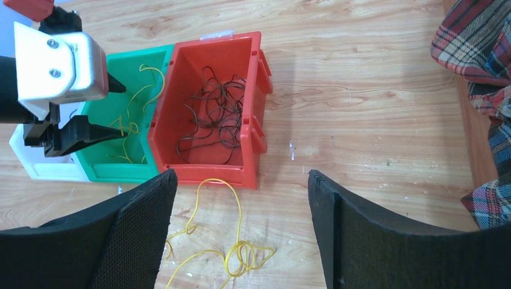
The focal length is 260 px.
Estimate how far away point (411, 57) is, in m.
0.321
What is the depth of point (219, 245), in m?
0.298
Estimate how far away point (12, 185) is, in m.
0.447
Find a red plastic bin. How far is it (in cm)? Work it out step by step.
Location: (231, 54)
Edge pixels: (204, 178), (217, 38)
Size in the image = sqrt((217 - 204)^2 + (178 - 38)^2) = 141 px
Real size ≈ 17.3 cm
Depth = focal length * real size / size in the image = 260 * 17.3 / 141 = 31.9 cm
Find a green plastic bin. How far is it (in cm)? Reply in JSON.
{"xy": [109, 168], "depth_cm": 33.7}
